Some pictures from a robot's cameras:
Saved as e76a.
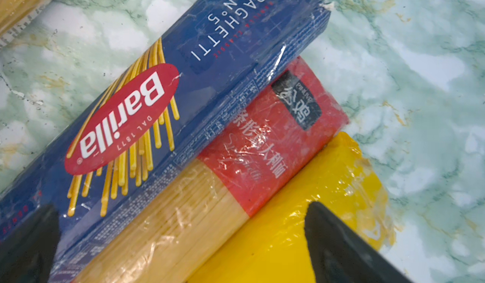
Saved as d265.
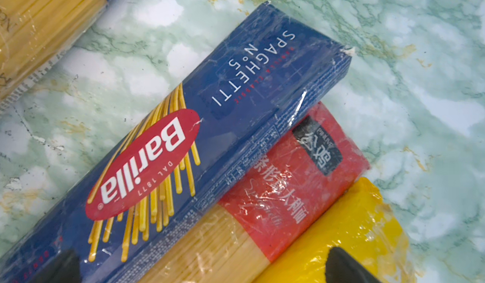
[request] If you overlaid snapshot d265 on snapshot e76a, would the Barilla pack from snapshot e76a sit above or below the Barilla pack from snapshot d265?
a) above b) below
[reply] a) above
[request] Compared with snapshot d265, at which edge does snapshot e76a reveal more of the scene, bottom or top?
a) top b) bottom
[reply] b) bottom
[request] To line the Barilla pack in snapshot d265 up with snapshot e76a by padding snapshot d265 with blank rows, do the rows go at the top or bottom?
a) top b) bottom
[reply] b) bottom
